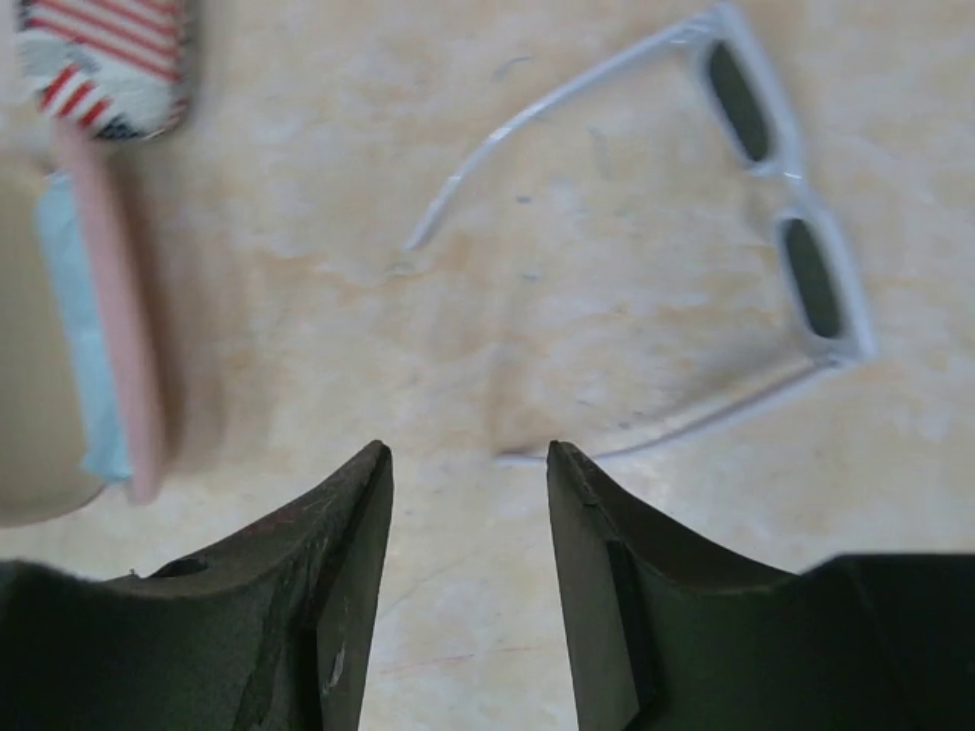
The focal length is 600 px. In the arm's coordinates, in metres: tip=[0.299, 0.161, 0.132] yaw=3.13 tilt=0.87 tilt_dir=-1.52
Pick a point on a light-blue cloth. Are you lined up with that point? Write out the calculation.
Light-blue cloth: at (55, 220)
Spot straight below the gripper: (494, 415)
Offset right in the picture ≈ -0.198 m
Offset up in the picture ≈ 0.087 m
Picture right, in the arm's axes = (cos(yaw), sin(yaw)) = (cos(3.13), sin(3.13)) = (-1.000, 0.012)
Picture up, in the arm's axes = (-sin(yaw), cos(yaw)) = (-0.012, -1.000)
Move = offset right * picture right + offset up * picture up = -0.198 * (-1.000, 0.012) + 0.087 * (-0.012, -1.000) = (0.197, -0.089) m
Target = tip + move = (0.299, 0.161) + (0.197, -0.089) = (0.496, 0.072) m
Length of the move = sqrt(0.197^2 + (-0.089)^2) = 0.216 m
Lined up (within 0.02 m)? 0.216 >= 0.02, so no
